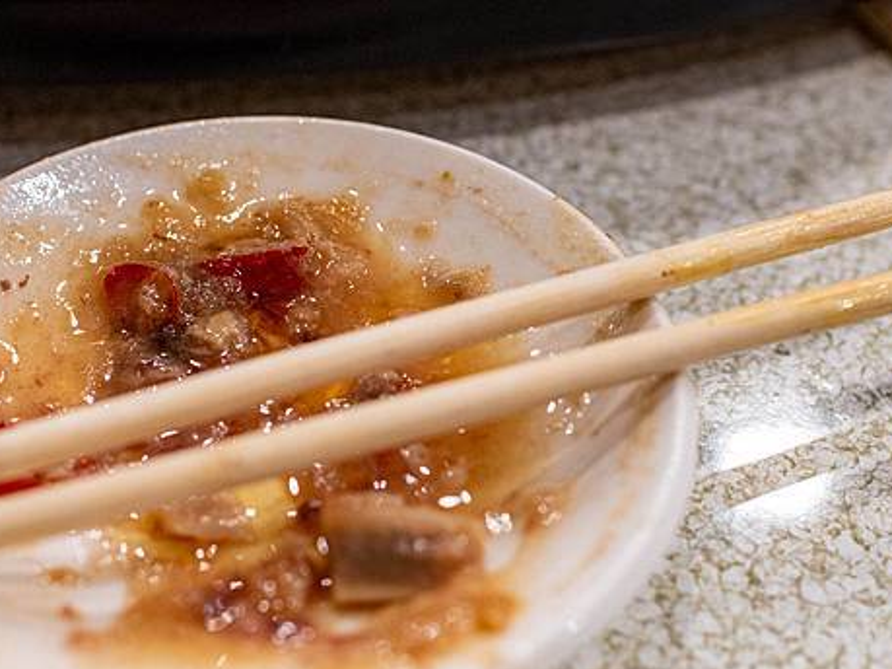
Camera-to-red chili pepper @ column 265, row 273 range?
12.4 in
What is the distance between the camera and the braised meat piece @ column 393, row 547?
10.4 in
the depth at the spot at column 358, row 170?
12.9 in
